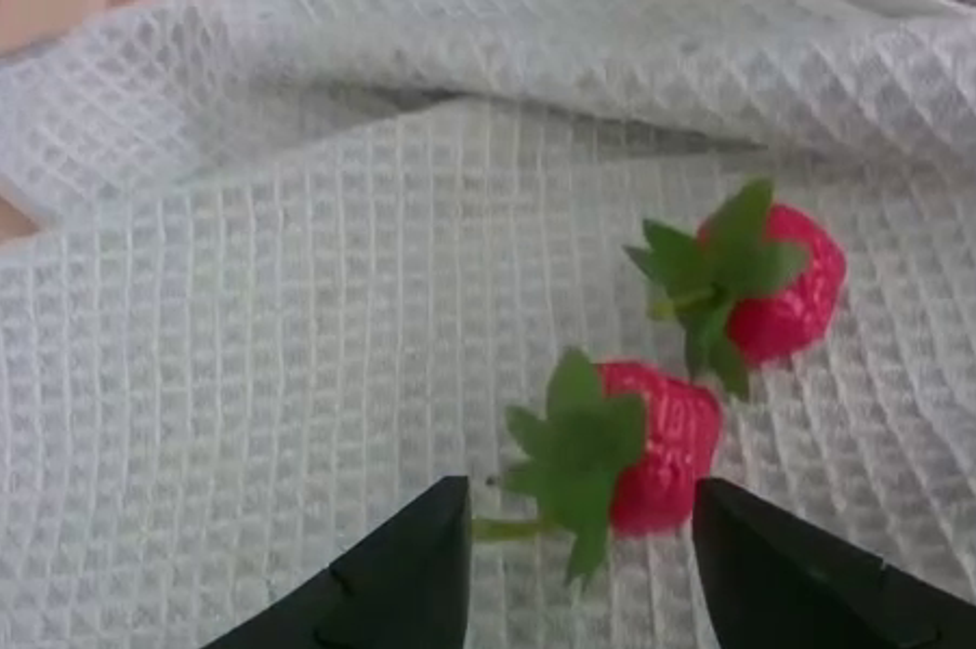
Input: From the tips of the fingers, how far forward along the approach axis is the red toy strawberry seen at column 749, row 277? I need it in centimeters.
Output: Around 3.4 cm forward.
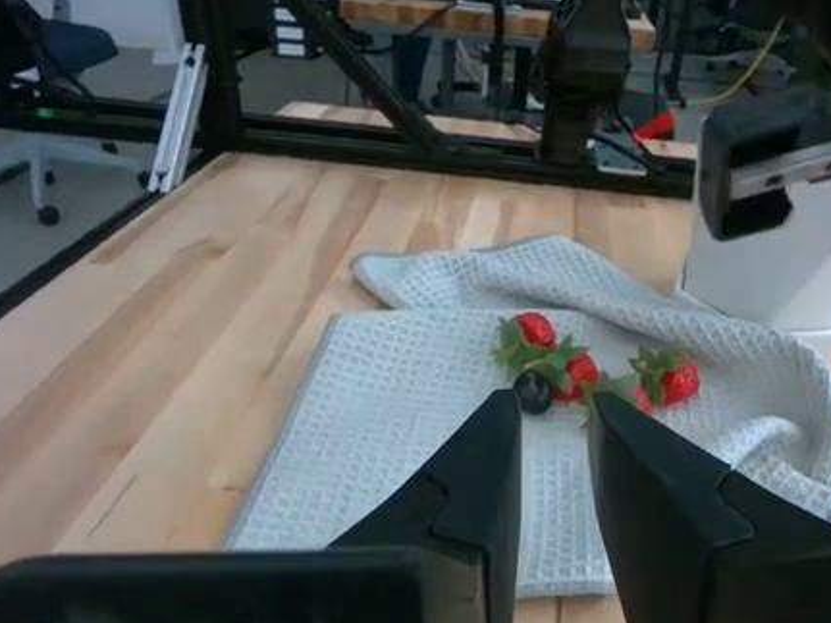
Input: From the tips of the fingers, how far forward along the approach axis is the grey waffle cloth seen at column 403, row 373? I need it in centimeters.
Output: Around 24.7 cm forward.
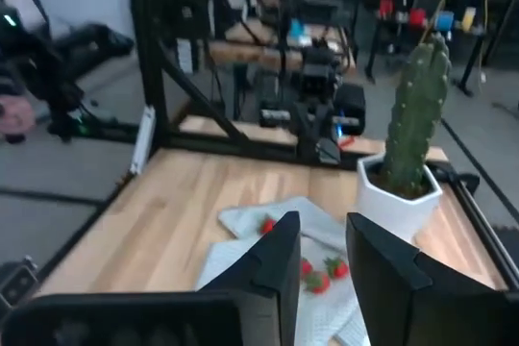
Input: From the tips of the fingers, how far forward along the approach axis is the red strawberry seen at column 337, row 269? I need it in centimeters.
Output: Around 31.3 cm forward.
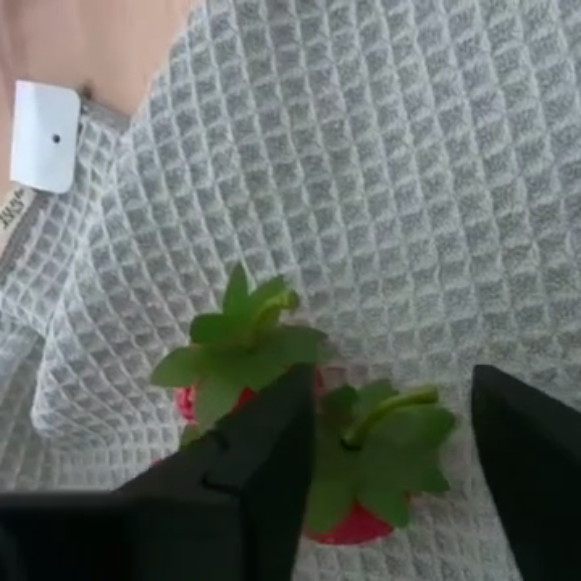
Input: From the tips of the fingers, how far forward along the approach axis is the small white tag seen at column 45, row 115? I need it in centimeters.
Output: Around 9.1 cm forward.
